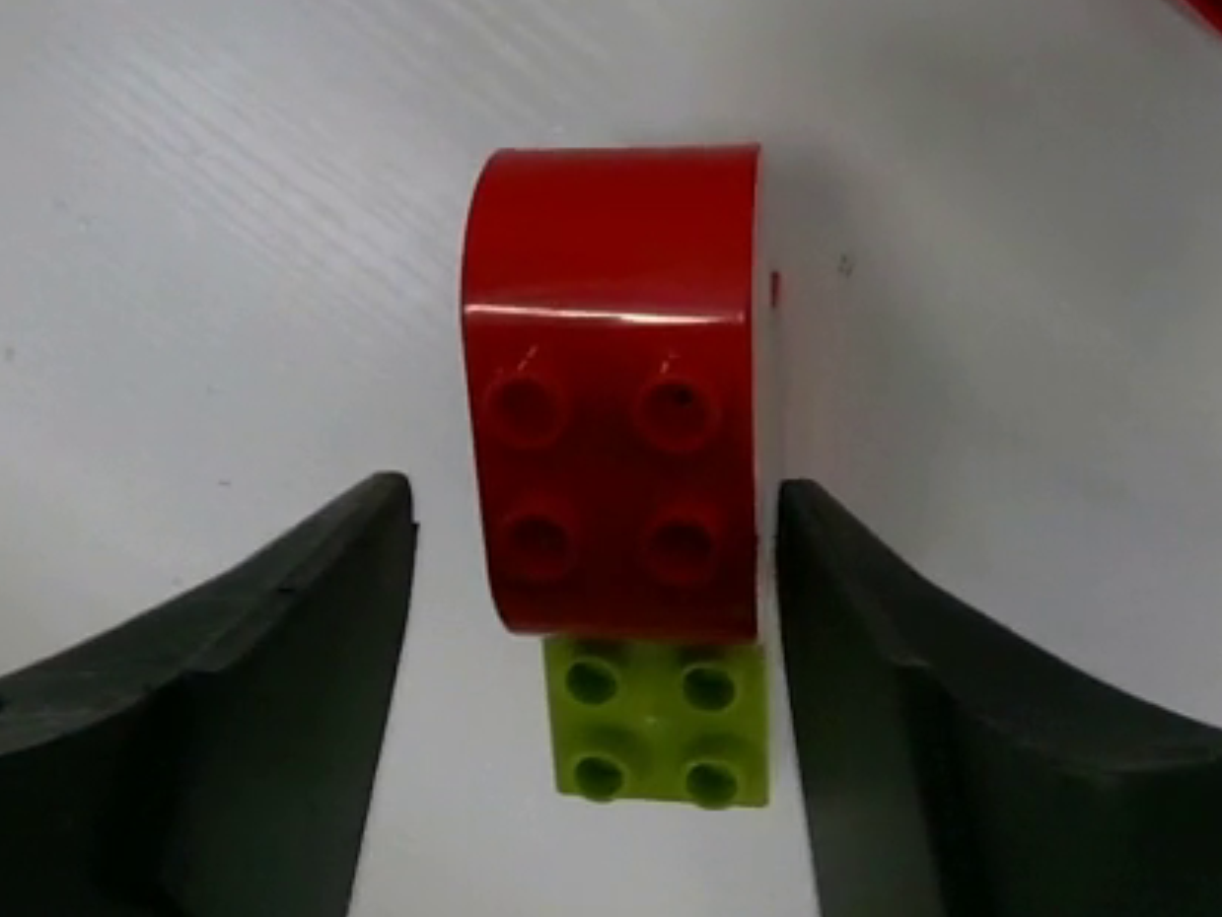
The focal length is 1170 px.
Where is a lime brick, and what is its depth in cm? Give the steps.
Pixel: (652, 717)
Endpoints: (551, 719), (764, 728)
Span in the image = sqrt((764 - 551)**2 + (728 - 719)**2) = 213 px
Physical span ~ 2.9 cm
Distance = focal length * physical span / span in the image = 1170 * 2.9 / 213 = 15.9 cm
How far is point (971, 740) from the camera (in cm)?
6.6
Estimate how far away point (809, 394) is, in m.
0.203
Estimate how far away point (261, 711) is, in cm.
8.8
